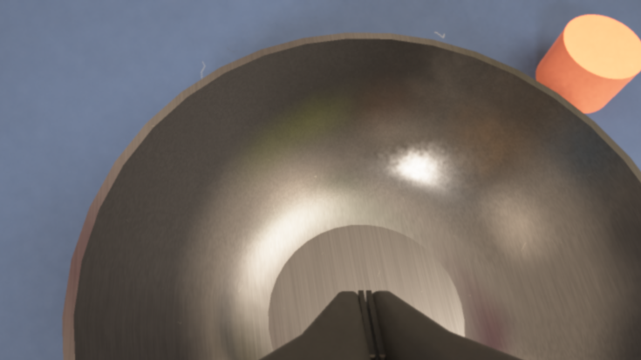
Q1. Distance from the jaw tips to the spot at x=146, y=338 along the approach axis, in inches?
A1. Close to 1.0 in.

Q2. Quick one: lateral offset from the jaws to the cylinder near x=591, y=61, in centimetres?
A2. About 11.8 cm to the right.

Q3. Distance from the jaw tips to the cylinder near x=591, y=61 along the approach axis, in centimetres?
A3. 12.9 cm forward.

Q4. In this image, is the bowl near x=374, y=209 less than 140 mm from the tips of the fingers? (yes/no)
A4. yes

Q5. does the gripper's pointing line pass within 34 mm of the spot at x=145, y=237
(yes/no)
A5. no

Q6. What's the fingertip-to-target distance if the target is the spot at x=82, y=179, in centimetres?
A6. 15.3 cm.

